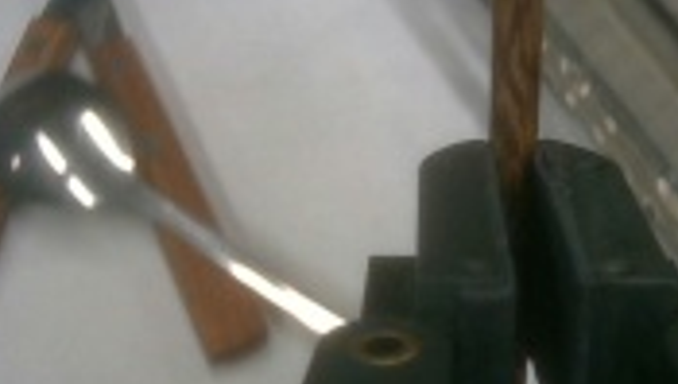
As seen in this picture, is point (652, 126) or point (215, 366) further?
point (215, 366)

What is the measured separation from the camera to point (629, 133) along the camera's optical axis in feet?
0.68

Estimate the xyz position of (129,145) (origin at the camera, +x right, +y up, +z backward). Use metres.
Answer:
(-0.056, 0.013, -0.236)

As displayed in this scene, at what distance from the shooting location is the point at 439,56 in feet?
0.81

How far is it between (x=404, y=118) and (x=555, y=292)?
16.9 centimetres

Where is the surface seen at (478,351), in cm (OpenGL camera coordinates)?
(1.2, -1.3, -7.0)

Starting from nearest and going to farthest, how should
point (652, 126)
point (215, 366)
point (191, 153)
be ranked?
point (652, 126), point (215, 366), point (191, 153)

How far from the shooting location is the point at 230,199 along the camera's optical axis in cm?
24.1

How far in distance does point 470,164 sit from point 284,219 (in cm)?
15.3

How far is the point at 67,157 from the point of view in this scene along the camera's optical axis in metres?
0.23

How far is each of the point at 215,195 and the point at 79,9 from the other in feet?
0.23

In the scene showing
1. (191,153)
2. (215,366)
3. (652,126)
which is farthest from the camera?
(191,153)

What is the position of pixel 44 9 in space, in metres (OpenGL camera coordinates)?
(-0.089, 0.056, -0.267)

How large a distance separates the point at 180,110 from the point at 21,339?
0.07 metres

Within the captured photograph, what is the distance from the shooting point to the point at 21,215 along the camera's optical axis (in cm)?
24.6

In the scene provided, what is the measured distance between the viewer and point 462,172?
0.09 meters

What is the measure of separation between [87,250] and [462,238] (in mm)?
184

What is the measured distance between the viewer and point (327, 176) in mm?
240

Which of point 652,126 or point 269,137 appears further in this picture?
point 269,137

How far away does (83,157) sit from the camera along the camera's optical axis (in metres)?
0.23

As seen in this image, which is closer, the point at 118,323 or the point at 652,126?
the point at 652,126

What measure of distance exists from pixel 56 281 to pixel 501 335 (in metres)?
0.19

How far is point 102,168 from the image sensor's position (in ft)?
0.77
